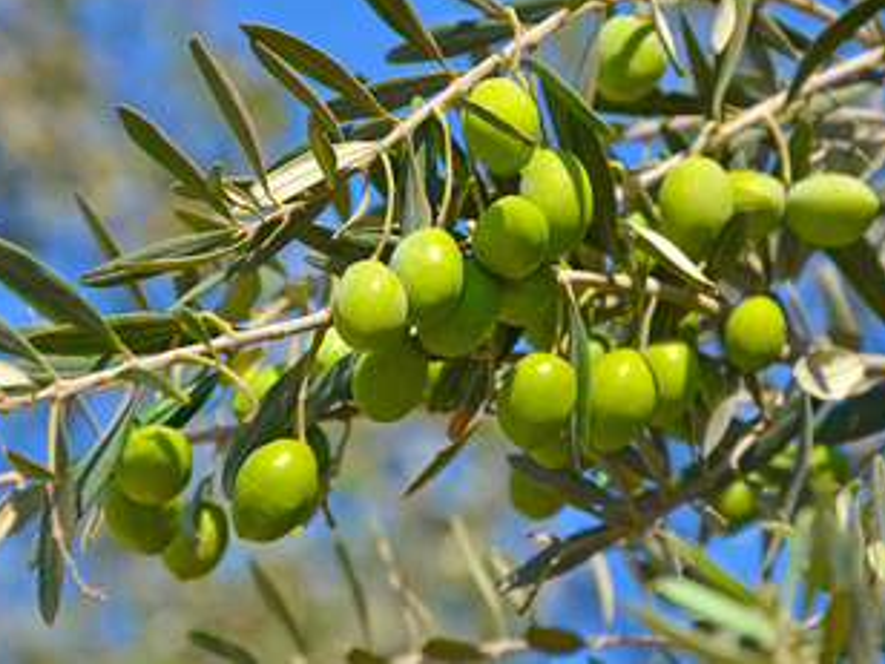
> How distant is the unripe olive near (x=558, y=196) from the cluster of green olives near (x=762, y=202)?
About 8.0 centimeters.
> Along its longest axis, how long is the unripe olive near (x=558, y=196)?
About 2.1 centimeters.
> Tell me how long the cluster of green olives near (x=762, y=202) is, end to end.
About 5.1 centimeters.
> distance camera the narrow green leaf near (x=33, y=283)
About 43.7 centimeters.
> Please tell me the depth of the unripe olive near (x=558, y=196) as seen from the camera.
About 43.2 centimeters.
